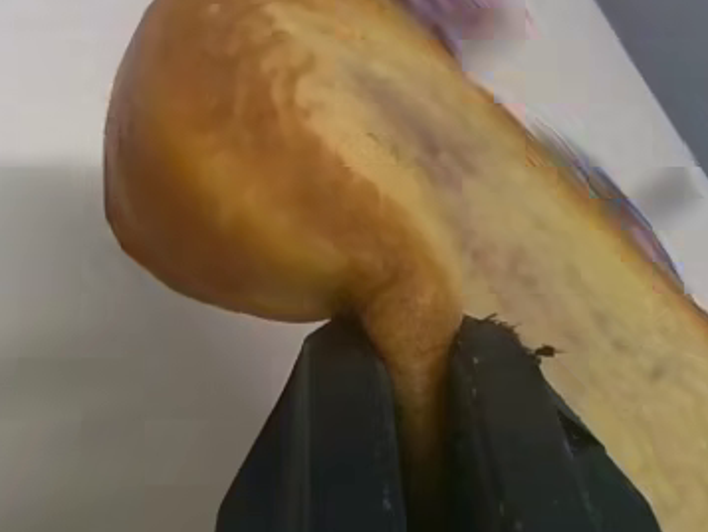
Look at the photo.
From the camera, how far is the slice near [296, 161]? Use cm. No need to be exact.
9 cm
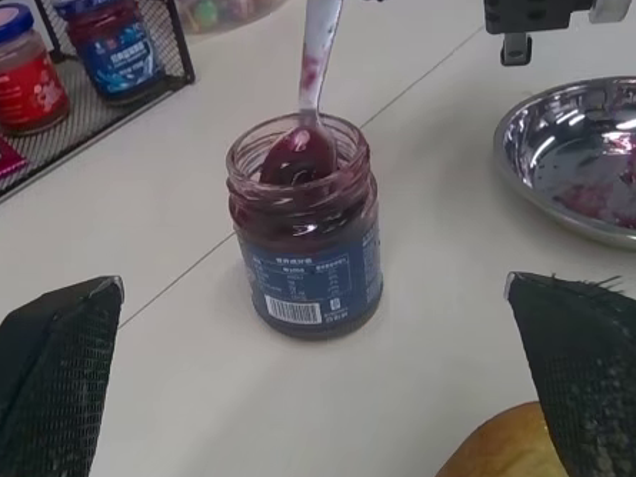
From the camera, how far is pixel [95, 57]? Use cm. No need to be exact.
40 cm
